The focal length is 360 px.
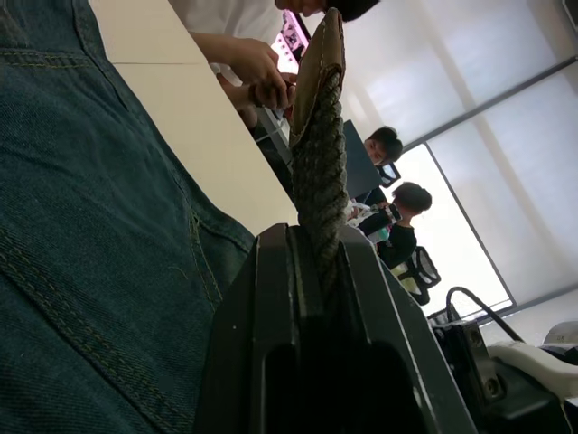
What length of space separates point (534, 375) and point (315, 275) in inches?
6.59

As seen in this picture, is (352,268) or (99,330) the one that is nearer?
(352,268)

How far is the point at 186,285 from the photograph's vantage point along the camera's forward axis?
9.13 inches

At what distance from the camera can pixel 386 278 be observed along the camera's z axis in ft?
0.22

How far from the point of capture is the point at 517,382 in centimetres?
17.3

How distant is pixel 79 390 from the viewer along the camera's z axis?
123mm

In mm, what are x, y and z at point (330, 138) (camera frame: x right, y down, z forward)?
(10, -17, 79)

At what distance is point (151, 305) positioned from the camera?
0.625ft

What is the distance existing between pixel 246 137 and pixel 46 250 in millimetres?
621

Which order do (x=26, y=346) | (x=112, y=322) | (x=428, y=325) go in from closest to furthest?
(x=428, y=325), (x=26, y=346), (x=112, y=322)

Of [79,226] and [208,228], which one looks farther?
[208,228]

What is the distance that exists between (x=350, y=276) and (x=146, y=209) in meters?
0.21

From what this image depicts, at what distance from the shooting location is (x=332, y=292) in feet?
0.22

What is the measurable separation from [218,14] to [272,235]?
3.304 ft

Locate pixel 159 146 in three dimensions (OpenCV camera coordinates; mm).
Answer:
(-113, -61, 315)

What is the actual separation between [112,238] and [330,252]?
155 millimetres

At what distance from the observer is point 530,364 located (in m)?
0.17

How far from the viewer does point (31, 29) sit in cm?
23.6

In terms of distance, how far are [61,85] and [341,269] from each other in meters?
0.24

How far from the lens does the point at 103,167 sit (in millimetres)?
218

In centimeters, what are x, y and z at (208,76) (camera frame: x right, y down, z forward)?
(-16.0, -28.3, 71.9)

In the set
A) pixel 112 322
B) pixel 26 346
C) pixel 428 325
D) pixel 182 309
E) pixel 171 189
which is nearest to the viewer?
pixel 428 325

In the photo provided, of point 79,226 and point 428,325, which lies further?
point 79,226
